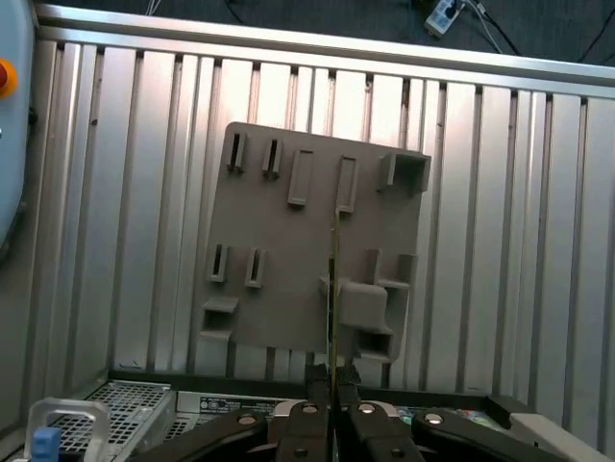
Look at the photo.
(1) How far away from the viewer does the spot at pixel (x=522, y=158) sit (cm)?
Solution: 40.7 centimeters.
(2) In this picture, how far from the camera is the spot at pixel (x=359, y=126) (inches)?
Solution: 15.7 inches.
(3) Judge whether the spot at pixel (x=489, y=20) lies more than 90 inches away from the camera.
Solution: No.
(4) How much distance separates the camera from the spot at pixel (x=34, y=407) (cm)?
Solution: 23.9 centimeters.
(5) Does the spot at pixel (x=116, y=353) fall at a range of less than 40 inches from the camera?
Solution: Yes.
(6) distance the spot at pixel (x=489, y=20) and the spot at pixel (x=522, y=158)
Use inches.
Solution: 45.9 inches.
